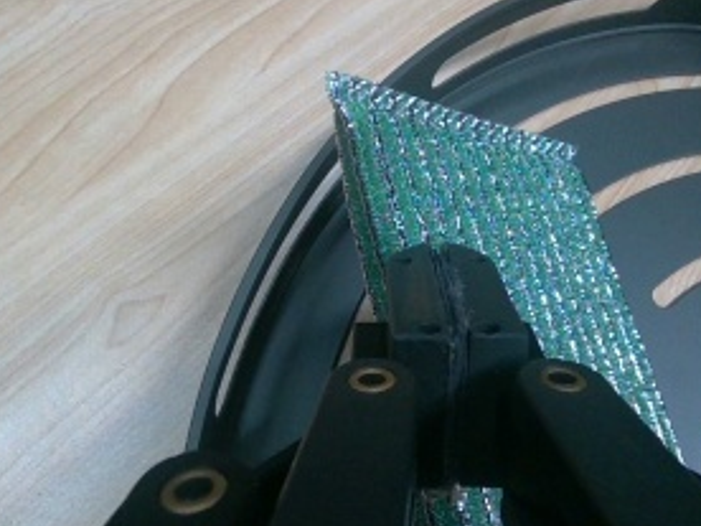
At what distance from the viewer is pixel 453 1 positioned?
240mm

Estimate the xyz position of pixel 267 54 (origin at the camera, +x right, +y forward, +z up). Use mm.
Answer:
(-32, 221, 82)

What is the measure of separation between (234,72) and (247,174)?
0.151 feet

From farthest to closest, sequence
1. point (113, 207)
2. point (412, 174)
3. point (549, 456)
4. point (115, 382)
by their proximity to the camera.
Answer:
point (113, 207) > point (115, 382) > point (412, 174) > point (549, 456)

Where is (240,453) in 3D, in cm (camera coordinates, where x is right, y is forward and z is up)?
(-3.1, 15.8, -5.5)

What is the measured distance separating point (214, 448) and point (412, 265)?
0.080m

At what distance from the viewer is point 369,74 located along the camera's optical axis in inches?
8.67

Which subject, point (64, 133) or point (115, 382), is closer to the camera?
point (115, 382)

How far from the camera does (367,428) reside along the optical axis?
64mm

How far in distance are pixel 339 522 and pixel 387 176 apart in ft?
0.330

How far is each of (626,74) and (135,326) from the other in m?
0.215

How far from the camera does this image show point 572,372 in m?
0.073

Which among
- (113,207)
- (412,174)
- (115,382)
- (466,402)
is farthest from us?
(113,207)

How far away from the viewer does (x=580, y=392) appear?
69 mm

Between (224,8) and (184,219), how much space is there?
9.7cm

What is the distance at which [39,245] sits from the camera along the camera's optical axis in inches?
7.23

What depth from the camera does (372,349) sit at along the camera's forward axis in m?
0.091

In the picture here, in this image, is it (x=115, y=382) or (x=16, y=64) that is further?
(x=16, y=64)

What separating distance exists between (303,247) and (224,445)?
65 mm

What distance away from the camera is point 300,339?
6.84 inches

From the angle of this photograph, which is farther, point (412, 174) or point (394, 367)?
point (412, 174)

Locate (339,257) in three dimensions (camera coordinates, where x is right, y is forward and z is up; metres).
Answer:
(-0.003, 0.185, 0.002)

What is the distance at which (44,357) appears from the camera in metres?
0.170
